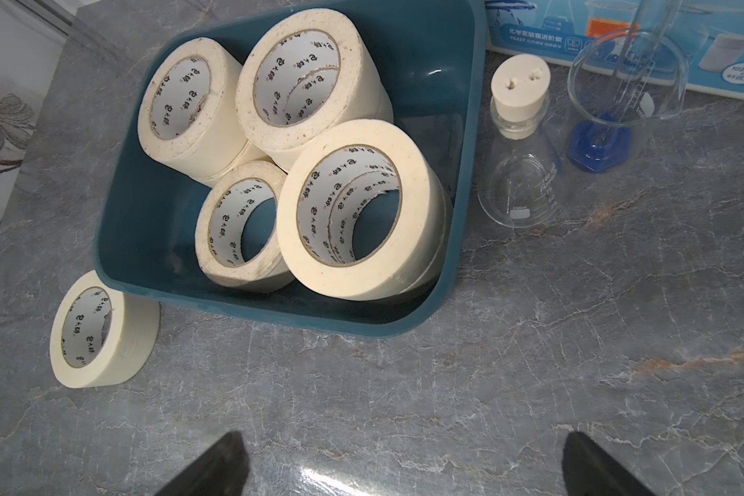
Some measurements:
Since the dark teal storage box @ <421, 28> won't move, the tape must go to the right in the image to meet it.
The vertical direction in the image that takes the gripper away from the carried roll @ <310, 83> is down.
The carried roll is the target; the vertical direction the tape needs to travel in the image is up.
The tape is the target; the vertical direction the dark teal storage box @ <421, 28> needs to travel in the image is down.
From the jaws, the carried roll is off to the left as seen in the photo.
